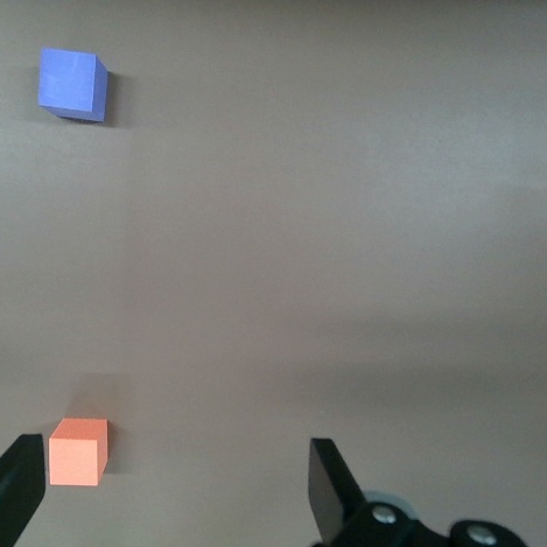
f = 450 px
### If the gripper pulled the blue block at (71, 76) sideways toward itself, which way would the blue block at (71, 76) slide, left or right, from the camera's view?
right

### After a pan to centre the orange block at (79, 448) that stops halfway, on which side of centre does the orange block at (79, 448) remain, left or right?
left

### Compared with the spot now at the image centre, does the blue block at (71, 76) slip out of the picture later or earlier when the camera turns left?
later

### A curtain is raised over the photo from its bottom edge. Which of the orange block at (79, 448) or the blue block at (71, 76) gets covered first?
the orange block

